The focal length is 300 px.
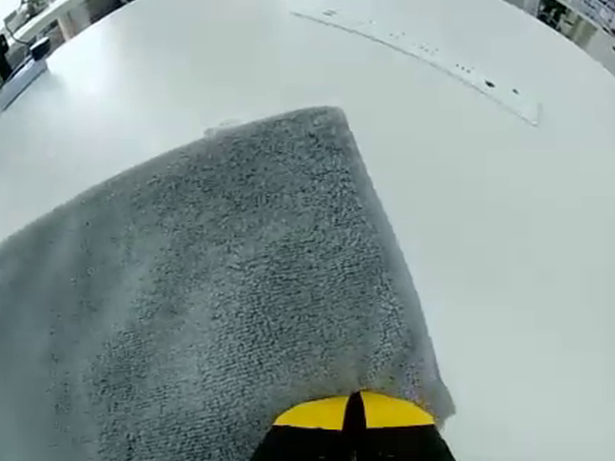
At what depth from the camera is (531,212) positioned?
0.161 meters

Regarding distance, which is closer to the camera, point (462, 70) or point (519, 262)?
point (519, 262)

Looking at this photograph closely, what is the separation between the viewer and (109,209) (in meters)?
0.146

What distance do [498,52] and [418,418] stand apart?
414mm

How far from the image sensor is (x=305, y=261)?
4.94 inches

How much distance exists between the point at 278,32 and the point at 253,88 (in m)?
0.111

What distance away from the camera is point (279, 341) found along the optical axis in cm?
11.1

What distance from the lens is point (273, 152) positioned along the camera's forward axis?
0.507 feet

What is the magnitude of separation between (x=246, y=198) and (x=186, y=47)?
236 millimetres

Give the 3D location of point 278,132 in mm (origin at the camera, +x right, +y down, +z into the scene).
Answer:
(-17, -54, 161)

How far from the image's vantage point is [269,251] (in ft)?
0.421

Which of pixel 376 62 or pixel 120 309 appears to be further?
pixel 376 62

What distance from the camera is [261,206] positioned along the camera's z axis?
140 millimetres

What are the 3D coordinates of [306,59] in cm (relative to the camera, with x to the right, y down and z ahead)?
(-0.5, -15.0, 23.5)

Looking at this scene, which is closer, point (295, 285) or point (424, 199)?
point (295, 285)

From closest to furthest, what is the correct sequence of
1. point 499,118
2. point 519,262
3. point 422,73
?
point 519,262 → point 499,118 → point 422,73

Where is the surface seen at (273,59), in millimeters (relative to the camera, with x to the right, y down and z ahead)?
(-33, -151, 236)

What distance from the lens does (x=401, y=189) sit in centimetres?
16.6

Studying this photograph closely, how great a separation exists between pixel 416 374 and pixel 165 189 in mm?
150

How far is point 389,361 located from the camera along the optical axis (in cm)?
10.7

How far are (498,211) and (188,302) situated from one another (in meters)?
0.179

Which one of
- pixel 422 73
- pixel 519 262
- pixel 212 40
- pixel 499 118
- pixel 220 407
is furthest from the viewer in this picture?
pixel 212 40

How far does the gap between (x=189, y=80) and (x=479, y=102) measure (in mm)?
249
